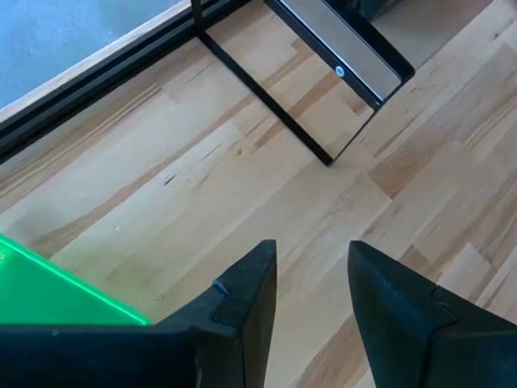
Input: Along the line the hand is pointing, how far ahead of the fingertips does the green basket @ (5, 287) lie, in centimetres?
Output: about 14.5 centimetres
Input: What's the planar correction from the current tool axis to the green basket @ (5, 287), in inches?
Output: left 9.5 inches, down 4.4 inches
